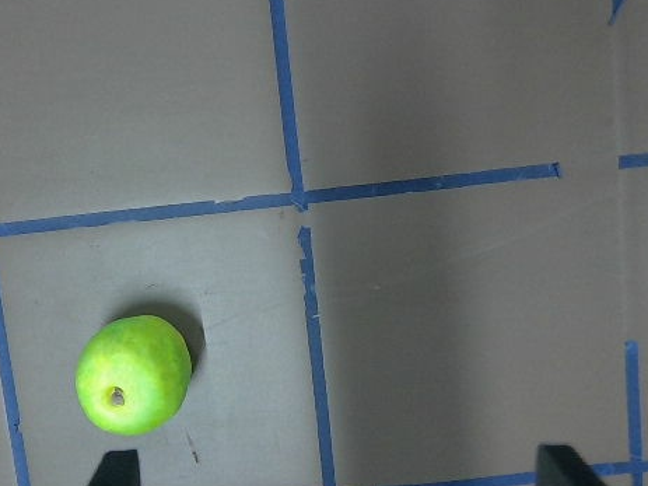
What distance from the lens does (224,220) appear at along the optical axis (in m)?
0.480

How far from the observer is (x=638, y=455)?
0.523 m

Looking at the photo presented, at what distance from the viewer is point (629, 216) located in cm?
49.4

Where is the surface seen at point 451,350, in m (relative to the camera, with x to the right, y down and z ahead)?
(0.096, 0.082, 0.503)

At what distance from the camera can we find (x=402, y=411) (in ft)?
1.669

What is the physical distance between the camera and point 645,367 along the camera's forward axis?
1.681ft

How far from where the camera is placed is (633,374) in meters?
0.513

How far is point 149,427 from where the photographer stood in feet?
1.428

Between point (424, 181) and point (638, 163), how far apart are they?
6.16 inches

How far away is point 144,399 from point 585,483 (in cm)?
34.7

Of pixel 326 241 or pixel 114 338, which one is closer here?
pixel 114 338

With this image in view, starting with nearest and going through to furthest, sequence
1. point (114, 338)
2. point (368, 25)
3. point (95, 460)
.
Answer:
point (114, 338), point (368, 25), point (95, 460)

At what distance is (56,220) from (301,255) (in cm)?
18.5

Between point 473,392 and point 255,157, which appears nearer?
point 255,157

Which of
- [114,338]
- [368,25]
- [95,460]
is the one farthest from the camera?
[95,460]

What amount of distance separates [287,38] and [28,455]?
0.377 metres

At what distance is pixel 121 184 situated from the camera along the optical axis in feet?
1.547

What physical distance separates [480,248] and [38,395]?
14.03 inches

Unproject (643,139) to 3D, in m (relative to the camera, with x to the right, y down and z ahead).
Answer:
(0.232, -0.076, 0.485)

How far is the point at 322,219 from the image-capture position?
1.585 feet

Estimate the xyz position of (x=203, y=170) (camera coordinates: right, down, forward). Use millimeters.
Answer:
(-89, -54, 473)

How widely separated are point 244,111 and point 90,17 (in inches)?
5.05

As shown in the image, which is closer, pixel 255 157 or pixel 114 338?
pixel 114 338
